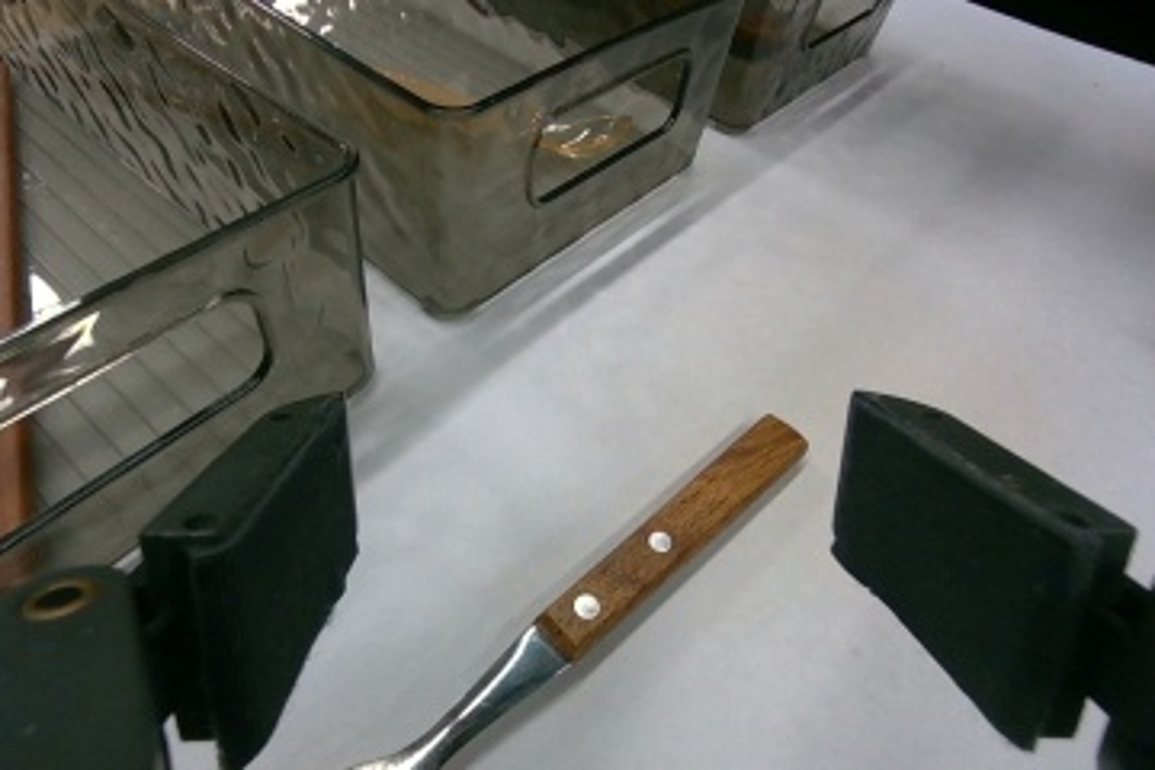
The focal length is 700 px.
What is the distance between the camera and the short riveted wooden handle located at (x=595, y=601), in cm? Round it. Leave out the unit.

16

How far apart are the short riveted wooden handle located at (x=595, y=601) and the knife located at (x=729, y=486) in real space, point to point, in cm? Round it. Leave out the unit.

5

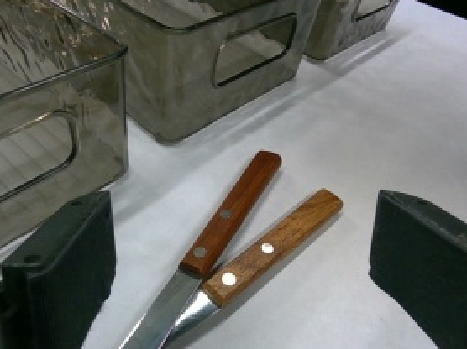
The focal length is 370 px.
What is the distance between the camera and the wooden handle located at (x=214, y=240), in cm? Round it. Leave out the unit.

17

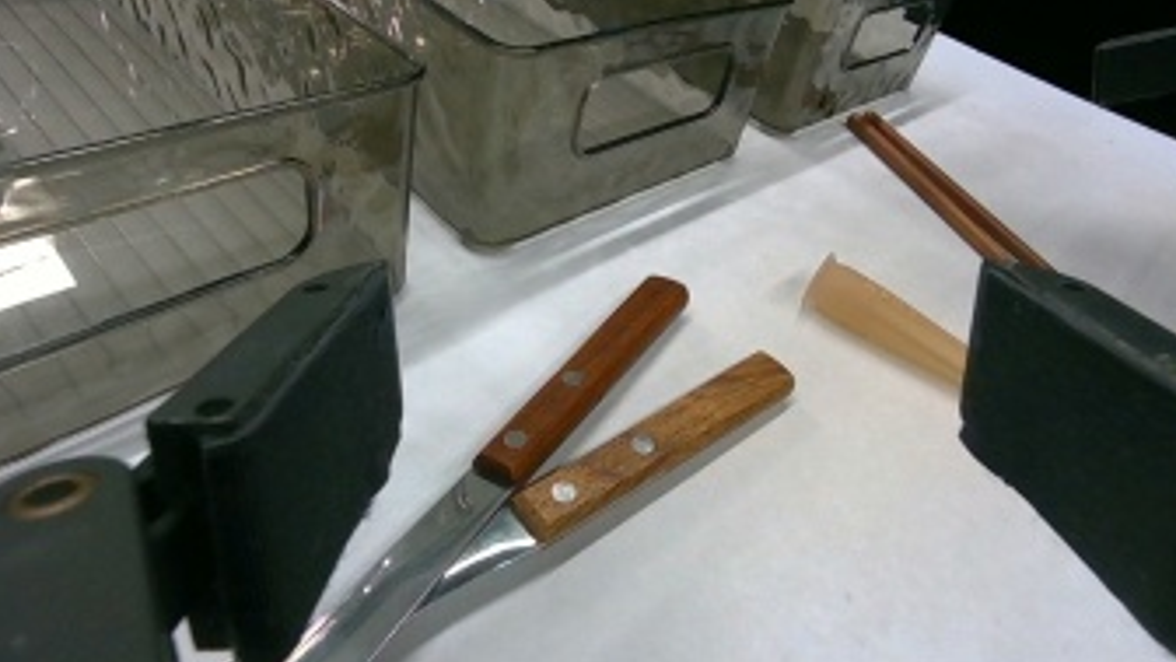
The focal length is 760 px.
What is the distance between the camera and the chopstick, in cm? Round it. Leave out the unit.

35

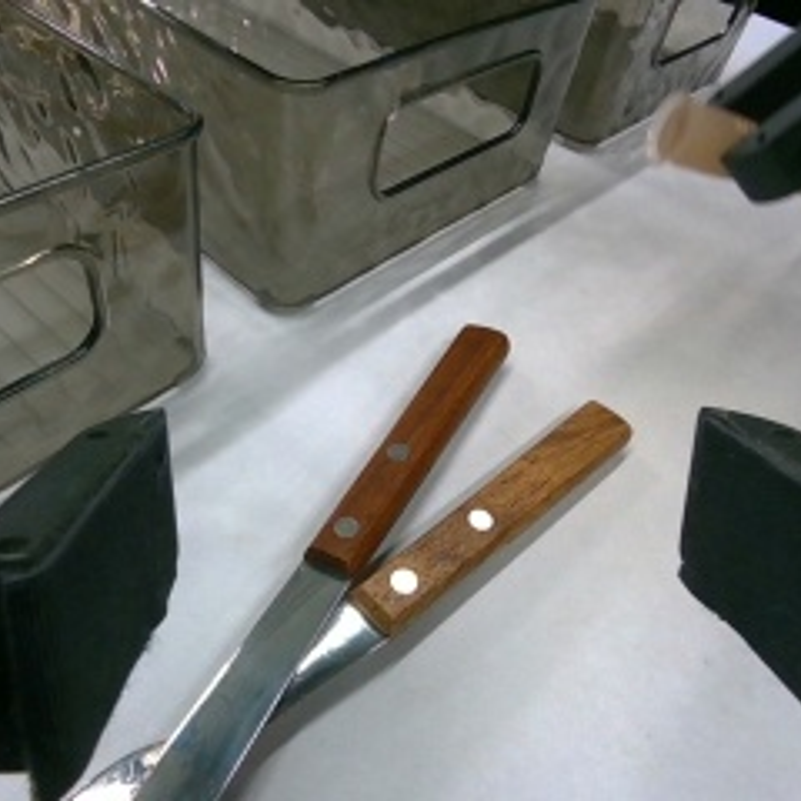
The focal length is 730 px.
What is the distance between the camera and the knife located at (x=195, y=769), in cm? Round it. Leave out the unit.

14

